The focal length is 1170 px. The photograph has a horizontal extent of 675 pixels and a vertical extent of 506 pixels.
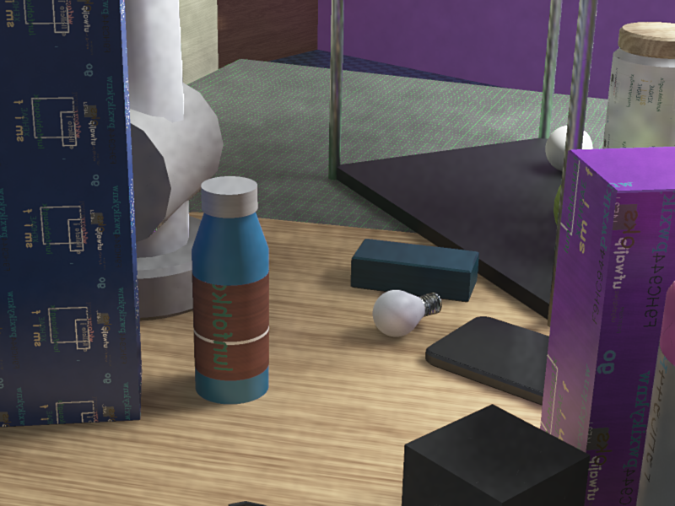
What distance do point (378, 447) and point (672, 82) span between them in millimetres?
383

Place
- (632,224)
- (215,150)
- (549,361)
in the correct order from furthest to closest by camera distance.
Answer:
(215,150)
(549,361)
(632,224)

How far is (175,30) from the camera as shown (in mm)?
719

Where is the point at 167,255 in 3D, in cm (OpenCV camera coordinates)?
(-11.0, 0.2, 75.5)

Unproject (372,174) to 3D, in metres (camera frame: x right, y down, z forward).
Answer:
(0.030, -0.067, 0.992)

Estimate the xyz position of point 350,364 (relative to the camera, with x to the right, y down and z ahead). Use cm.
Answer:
(0.8, 6.7, 69.6)

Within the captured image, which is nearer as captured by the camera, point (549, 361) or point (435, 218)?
point (549, 361)

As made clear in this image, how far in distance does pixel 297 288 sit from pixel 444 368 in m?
0.147

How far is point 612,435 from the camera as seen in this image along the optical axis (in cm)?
54.6

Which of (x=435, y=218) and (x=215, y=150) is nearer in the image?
(x=215, y=150)

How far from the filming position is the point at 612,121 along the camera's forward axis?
868 mm

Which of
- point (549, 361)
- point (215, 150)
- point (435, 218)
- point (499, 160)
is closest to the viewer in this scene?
point (549, 361)

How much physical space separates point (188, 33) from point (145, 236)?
0.696m

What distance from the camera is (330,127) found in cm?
99.6

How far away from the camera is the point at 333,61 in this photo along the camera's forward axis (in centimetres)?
97.3

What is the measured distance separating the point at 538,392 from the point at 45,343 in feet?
0.886

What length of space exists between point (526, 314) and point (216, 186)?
250mm

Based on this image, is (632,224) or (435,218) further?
(435,218)

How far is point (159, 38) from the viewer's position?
2.321 feet

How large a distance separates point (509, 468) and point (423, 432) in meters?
0.137

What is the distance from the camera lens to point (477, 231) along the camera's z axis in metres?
0.873

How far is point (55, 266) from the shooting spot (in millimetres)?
591

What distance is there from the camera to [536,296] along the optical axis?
0.767m
